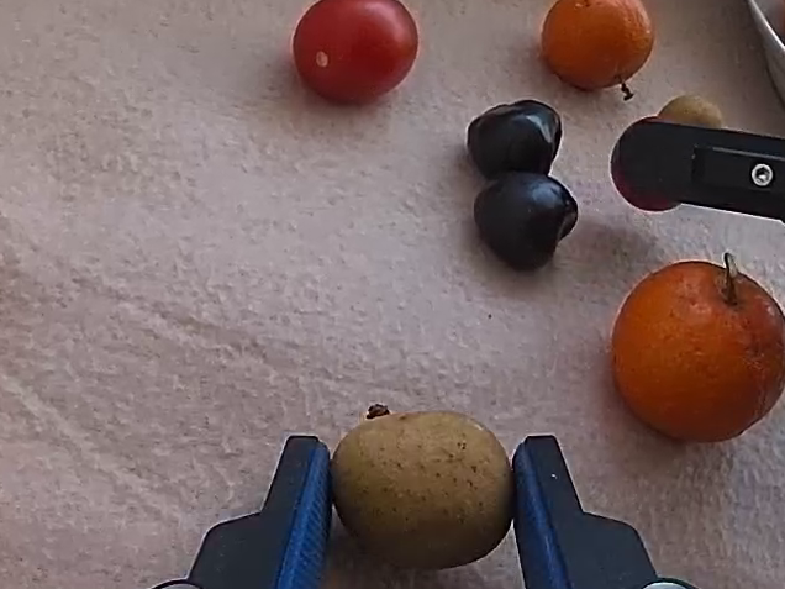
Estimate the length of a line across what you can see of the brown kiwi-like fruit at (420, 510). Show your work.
Physical size ≈ 2.5 cm
Edge pixels: (415, 571), (429, 411)
Size in the image = √((429 − 415)² + (571 − 411)²) = 161 px
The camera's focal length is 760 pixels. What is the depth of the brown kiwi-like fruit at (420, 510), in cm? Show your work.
Distance = focal length × physical size / size in the image = 760 × 2.5 / 161 = 11.8 cm
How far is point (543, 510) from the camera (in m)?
0.099
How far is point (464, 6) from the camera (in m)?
0.246
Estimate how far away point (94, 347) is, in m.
0.127
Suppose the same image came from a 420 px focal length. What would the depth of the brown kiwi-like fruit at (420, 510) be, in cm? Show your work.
Distance = focal length × physical size / size in the image = 420 × 2.5 / 161 = 6.5 cm
